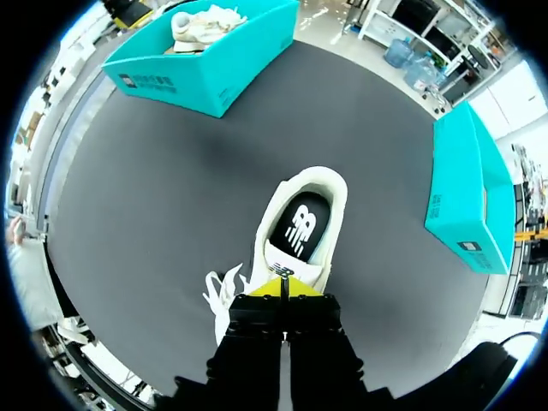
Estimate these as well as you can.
Going by depth from the camera, is the point at (186, 247) the nearer one relative to the tongue near (294, 265)?

No

I'd like the distance from the camera to the point at (248, 172).

25.9 cm

which of the point at (187, 281) and the point at (356, 135) does the camera see from farther away

The point at (356, 135)

